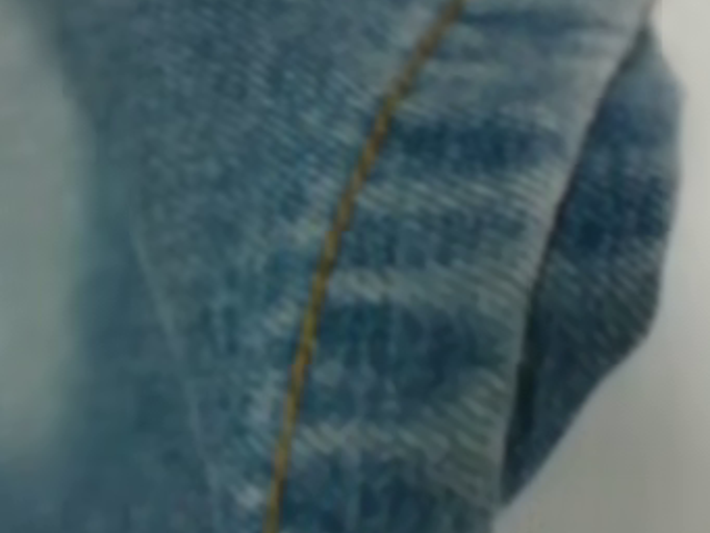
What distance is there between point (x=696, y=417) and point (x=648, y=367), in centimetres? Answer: Approx. 2.3 centimetres
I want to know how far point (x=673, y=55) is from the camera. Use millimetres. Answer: Approx. 356 millimetres
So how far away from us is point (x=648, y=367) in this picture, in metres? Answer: Approx. 0.365 metres
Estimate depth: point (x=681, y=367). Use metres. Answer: Approx. 0.370 metres
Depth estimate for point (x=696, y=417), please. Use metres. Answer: Approx. 0.373 metres
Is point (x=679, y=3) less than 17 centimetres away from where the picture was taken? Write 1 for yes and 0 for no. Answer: 0
